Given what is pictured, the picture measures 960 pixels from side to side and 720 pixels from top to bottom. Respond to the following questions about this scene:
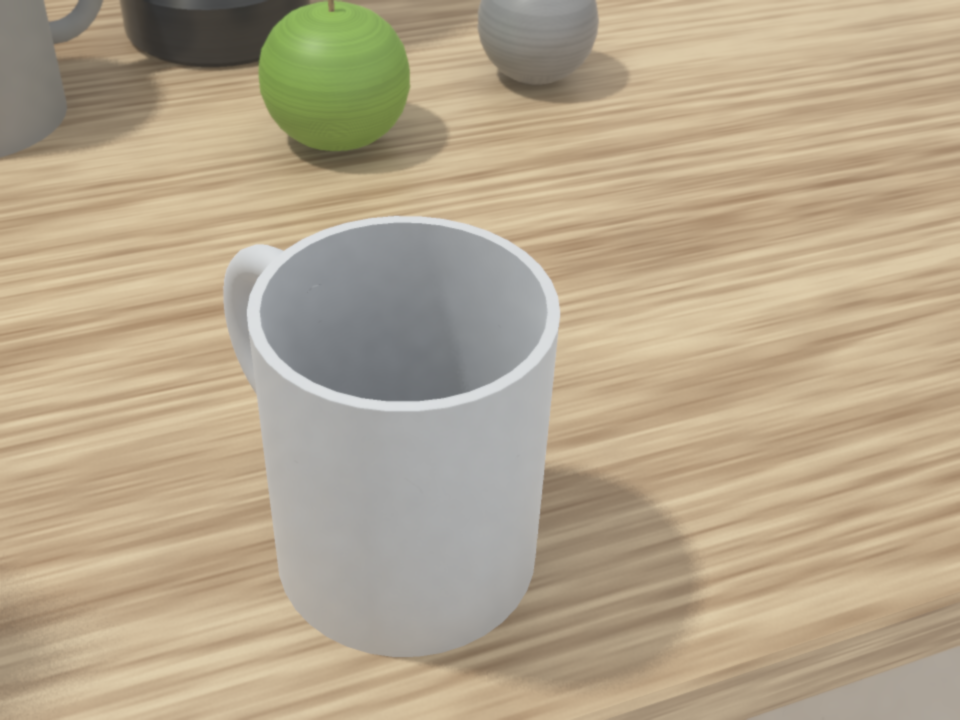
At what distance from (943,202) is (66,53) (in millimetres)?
412

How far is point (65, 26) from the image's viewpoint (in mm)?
525

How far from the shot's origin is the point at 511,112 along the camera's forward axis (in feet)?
1.766

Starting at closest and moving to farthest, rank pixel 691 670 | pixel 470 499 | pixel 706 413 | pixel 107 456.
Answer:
pixel 470 499, pixel 691 670, pixel 107 456, pixel 706 413

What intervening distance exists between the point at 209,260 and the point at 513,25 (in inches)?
7.09

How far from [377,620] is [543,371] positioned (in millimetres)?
83

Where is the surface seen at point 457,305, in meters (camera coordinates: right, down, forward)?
(-0.006, -0.015, 0.323)

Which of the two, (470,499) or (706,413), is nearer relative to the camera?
(470,499)

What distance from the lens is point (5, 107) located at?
484 mm

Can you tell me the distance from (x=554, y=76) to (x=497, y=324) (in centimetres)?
25.5

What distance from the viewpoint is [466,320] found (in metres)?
0.325

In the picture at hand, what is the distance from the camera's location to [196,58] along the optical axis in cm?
55.4

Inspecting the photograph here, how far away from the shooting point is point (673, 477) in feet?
1.205

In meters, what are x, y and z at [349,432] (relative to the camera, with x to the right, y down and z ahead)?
(-0.029, 0.016, 0.260)

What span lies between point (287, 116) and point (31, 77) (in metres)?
0.111

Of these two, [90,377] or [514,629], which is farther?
[90,377]

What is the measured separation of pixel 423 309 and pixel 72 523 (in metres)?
0.123

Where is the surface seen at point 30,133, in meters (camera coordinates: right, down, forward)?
(-0.192, -0.097, 0.499)

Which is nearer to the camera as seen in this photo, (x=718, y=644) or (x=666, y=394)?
(x=718, y=644)

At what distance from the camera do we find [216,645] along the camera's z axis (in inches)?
12.39

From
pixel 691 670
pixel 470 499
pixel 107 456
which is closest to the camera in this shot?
pixel 470 499

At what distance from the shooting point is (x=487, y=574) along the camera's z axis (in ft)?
0.992

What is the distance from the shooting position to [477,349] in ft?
1.083
